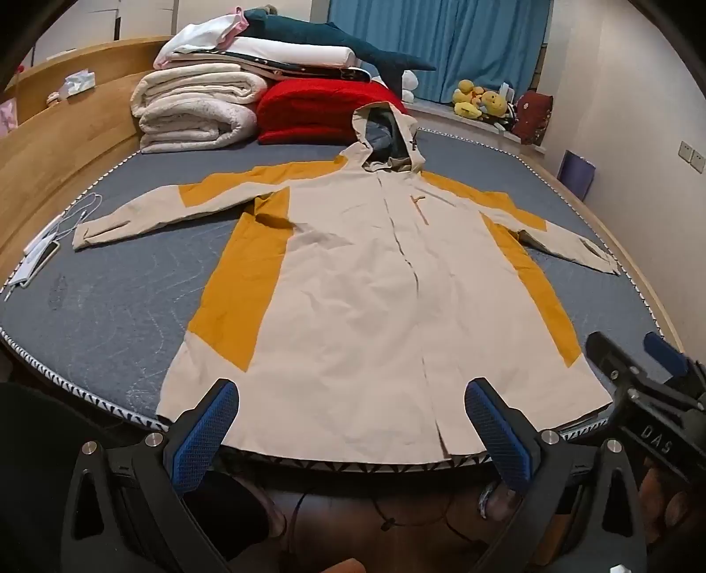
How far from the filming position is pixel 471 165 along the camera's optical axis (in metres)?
0.893

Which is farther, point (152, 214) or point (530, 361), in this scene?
point (152, 214)

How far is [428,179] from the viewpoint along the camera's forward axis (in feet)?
2.215

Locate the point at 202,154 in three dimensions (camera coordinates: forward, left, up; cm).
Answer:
(74.5, 52.2, 51.3)

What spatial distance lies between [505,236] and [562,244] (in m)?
0.247

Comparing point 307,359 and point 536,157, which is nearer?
point 307,359

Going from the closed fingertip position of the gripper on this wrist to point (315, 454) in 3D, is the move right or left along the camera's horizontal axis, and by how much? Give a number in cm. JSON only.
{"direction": "left", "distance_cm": 3.2}

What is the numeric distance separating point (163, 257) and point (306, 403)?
0.359m

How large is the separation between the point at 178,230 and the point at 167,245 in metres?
0.047

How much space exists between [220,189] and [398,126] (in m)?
0.512

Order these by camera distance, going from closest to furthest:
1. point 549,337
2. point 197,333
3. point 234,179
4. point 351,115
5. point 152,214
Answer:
point 197,333 < point 549,337 < point 152,214 < point 234,179 < point 351,115

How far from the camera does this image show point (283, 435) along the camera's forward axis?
225 millimetres

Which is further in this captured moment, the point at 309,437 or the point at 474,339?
the point at 474,339

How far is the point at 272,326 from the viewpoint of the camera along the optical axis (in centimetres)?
31.0

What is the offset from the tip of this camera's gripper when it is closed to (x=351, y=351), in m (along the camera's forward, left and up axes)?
(0.167, -0.001, -0.022)

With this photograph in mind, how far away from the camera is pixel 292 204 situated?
0.478 meters

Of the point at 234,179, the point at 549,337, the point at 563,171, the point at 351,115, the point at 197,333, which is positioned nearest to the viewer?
the point at 197,333

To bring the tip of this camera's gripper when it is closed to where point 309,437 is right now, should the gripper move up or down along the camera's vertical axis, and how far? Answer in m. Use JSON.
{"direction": "down", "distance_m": 0.094}

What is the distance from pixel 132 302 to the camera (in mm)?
314

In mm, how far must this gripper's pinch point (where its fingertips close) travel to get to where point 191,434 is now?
81

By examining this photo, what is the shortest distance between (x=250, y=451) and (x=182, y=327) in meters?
0.186

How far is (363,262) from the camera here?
0.383m

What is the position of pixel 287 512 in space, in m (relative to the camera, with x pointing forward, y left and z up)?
(0.416, 0.128, -0.435)

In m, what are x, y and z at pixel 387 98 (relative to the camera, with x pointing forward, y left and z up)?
(0.725, -0.125, 0.685)

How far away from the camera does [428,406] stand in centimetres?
25.9

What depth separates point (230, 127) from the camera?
718mm

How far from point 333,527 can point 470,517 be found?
31.2cm
